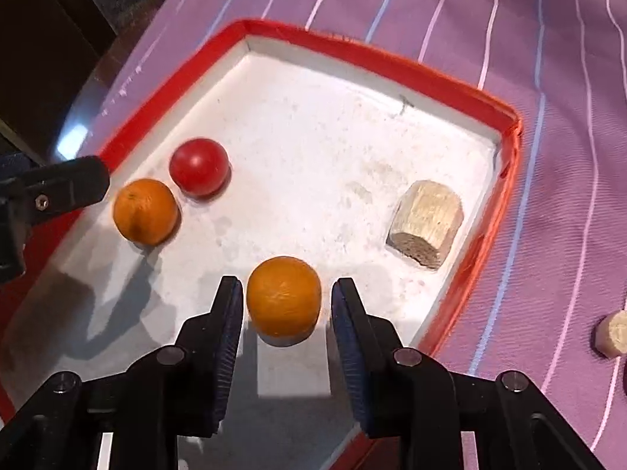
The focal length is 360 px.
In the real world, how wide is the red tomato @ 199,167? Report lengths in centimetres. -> 3.2
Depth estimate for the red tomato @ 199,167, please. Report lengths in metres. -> 0.185
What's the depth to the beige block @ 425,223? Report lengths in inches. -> 5.7
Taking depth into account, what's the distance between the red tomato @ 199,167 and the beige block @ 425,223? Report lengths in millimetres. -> 114
